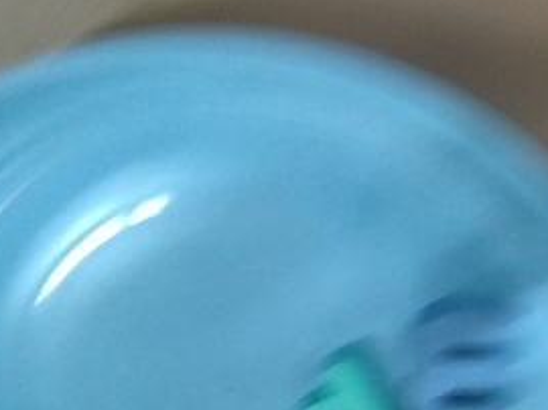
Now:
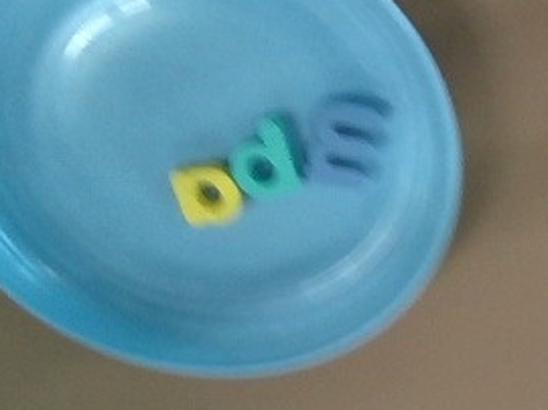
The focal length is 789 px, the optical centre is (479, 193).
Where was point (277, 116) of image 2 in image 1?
[352, 353]
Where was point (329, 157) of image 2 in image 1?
[442, 394]
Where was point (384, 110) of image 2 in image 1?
[512, 308]
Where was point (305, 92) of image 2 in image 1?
[389, 307]
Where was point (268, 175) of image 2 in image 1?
out of view
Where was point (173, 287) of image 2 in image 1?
out of view
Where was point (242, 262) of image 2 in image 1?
out of view
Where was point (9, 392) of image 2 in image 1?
out of view
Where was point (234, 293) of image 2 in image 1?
out of view
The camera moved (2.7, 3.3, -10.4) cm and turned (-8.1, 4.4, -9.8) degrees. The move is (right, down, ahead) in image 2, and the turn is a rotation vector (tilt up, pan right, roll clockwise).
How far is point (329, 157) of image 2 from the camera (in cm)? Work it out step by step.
Match in image 1: (442, 394)
Lens distortion: small
With the camera's turn undone = (442, 394) rotated by (8.1, -4.4, 9.8) degrees = (359, 266)
Shift in y = 266 - 157 = 109 px
Pixels from centre = 266 - 193 = 73 px
Depth = (focal length · move down - pixels from centre · move ahead) / shift = (789 · 3.3 - 73 · (-10.4)) / 109 = (2603.7 - (-759.2)) / 109 = 3362.9 / 109 = 30.9 cm
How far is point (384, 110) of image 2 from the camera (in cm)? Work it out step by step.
Match in image 1: (512, 308)
Lens distortion: small
With the camera's turn undone = (512, 308) rotated by (8.1, -4.4, 9.8) degrees = (441, 195)
Shift in y = 195 - 110 = 85 px
Pixels from centre = 195 - 193 = 2 px
Depth = (focal length · move down - pixels from centre · move ahead) / shift = (789 · 3.3 - 2 · (-10.4)) / 85 = (2603.7 - (-20.8)) / 85 = 2624.5 / 85 = 30.9 cm
